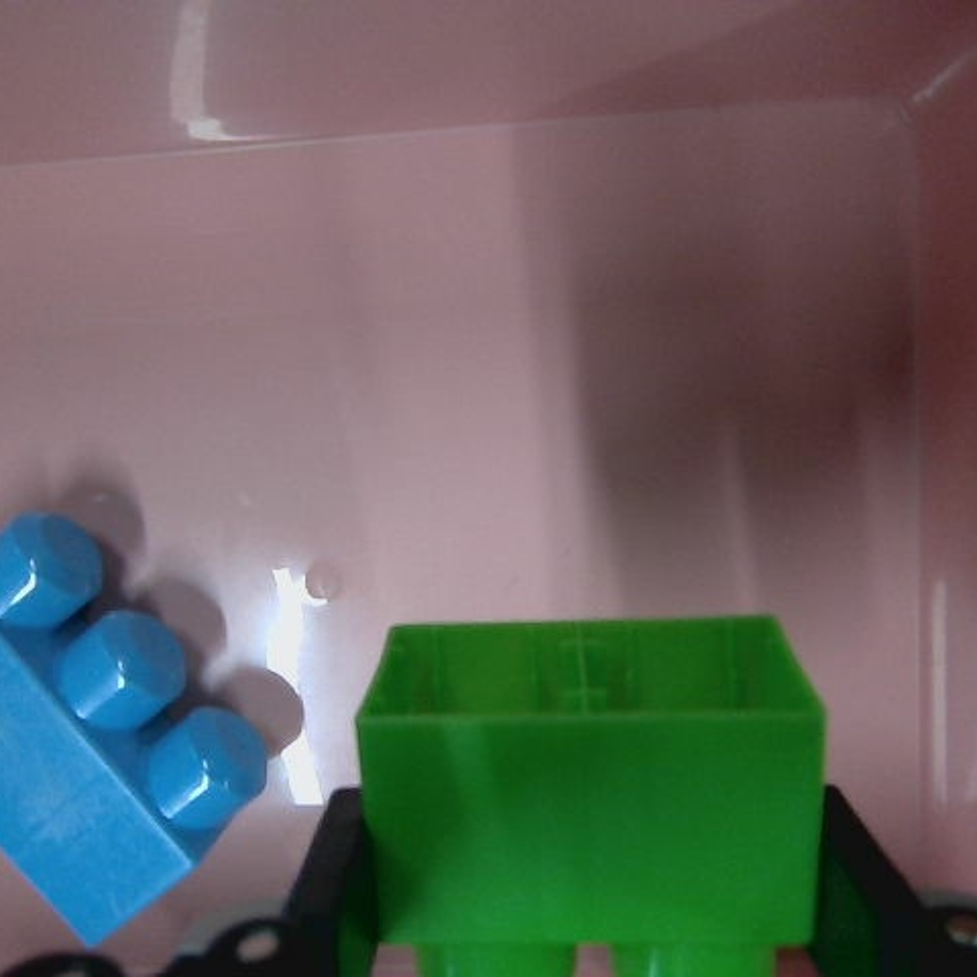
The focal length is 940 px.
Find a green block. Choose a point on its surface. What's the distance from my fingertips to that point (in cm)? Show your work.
Where the fingertips would meet: at (584, 836), depth ≈ 16.0 cm
Green block: at (583, 782), depth ≈ 12.9 cm
Forward = object depth - fingertip depth = 12.9 - 16.0 = -3.1 cm
Right of the fingertips ≈ -0.2 cm
Down from the fingertips ≈ -1.9 cm
Straight-line distance = √(forward² + right² + down²) = √((-3.1)² + (-0.2)² + (-1.9)²) = 3.6 cm
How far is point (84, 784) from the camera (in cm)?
22.6
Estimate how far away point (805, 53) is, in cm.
20.2
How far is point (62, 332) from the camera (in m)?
0.25
